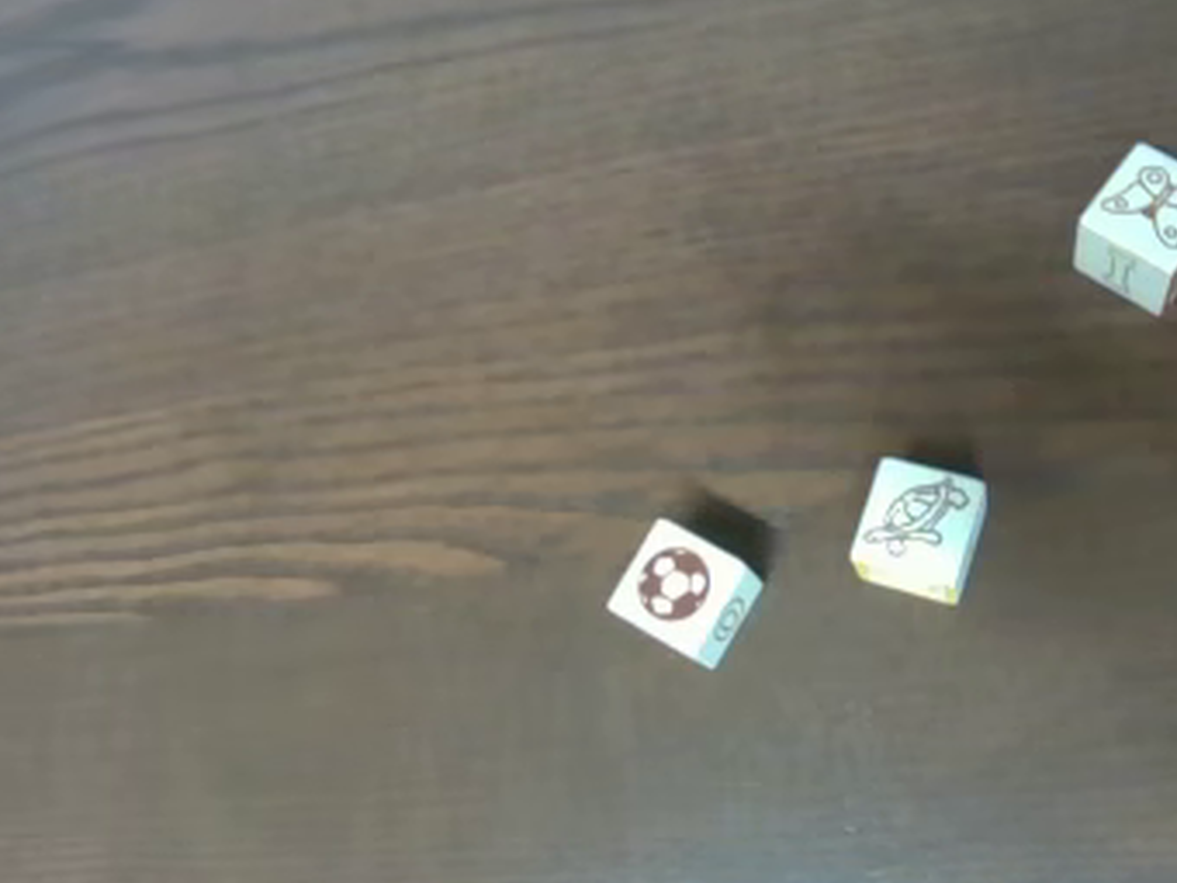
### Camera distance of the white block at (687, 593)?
Approx. 12 inches

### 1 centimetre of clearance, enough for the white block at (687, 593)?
No

